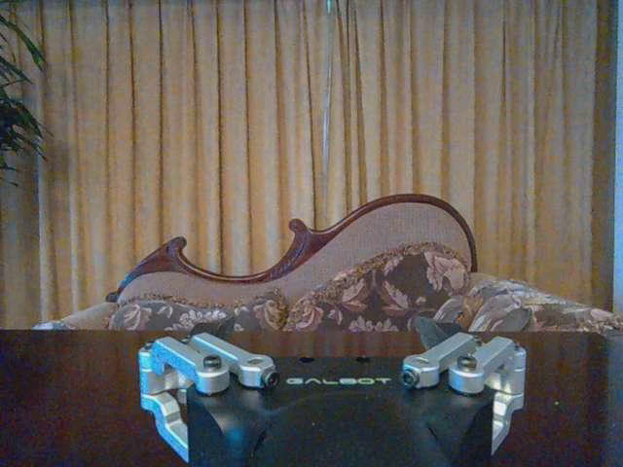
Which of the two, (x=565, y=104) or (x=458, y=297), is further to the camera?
(x=565, y=104)

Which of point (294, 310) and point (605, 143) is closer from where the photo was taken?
point (294, 310)

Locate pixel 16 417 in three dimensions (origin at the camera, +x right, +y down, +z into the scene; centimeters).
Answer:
(-27.0, 16.8, 35.0)

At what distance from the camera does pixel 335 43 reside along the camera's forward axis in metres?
2.243

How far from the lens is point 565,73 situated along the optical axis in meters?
2.220

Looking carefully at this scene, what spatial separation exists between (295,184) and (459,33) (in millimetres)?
1319

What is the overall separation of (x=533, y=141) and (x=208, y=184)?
76.23 inches

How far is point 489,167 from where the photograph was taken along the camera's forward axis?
225.8cm

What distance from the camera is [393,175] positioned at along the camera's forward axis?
2287mm

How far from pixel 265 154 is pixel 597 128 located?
6.341 ft

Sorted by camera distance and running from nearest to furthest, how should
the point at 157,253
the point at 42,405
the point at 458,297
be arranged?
the point at 42,405
the point at 458,297
the point at 157,253

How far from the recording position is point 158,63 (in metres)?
2.279

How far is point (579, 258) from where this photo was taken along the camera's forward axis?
2.231m

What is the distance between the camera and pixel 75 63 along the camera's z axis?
7.531 ft

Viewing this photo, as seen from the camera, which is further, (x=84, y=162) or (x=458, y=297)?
(x=84, y=162)

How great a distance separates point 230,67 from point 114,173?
0.954 meters

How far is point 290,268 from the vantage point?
1.769m

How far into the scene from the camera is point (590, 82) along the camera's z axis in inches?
86.22

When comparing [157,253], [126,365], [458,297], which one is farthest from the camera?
[157,253]

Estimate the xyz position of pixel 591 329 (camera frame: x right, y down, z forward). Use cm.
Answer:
(65.1, 21.4, 86.6)

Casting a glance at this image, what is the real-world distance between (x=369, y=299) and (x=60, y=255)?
6.490 ft

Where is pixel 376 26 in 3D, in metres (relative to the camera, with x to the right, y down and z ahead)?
(0.409, -1.249, 2.251)

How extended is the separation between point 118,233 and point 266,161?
1.020 metres
